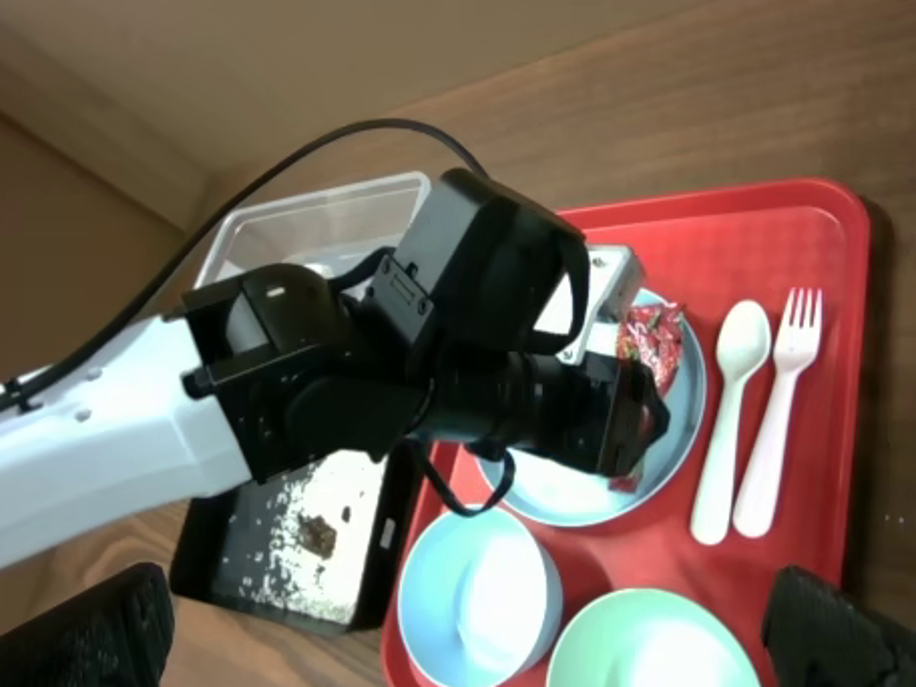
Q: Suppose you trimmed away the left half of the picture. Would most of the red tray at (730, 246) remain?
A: Yes
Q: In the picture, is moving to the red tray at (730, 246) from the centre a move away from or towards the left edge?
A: Away from
